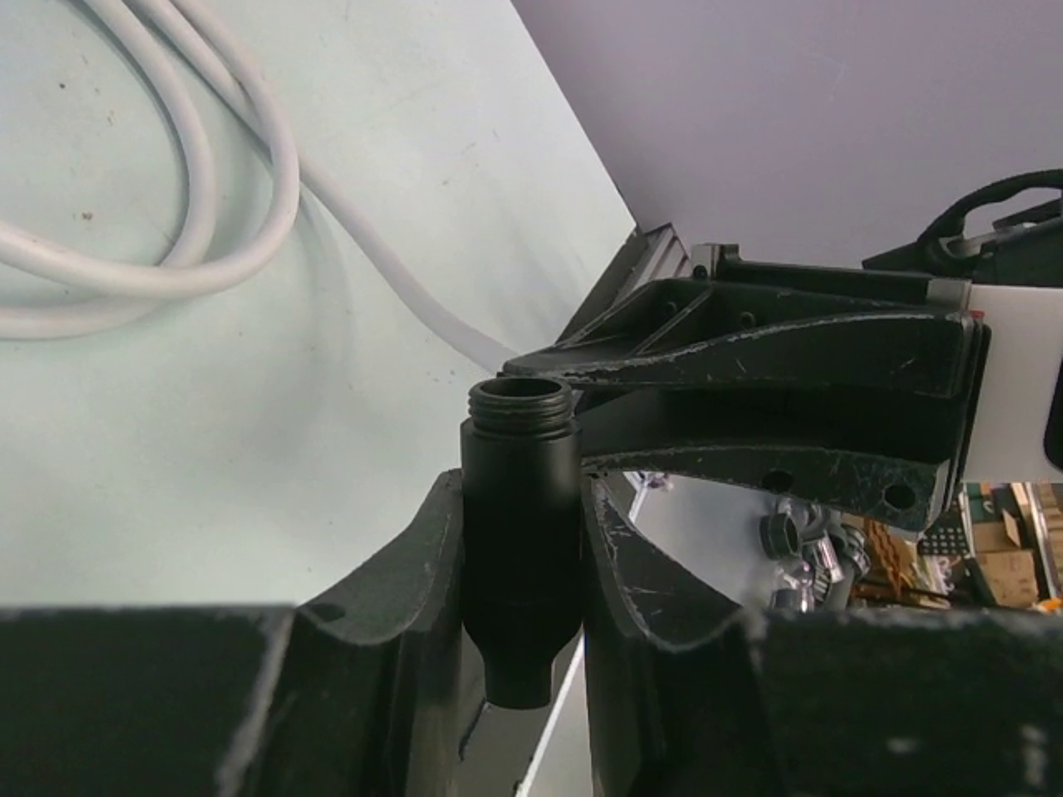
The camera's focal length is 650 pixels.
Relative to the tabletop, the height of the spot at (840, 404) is 27.7 cm.
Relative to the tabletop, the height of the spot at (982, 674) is 31.8 cm.
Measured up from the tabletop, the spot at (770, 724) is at 30.9 cm.
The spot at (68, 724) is 28.0 cm above the tabletop.
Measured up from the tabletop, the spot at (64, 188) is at 0.0 cm.
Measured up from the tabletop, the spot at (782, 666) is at 31.0 cm.
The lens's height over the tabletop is 32.5 cm.
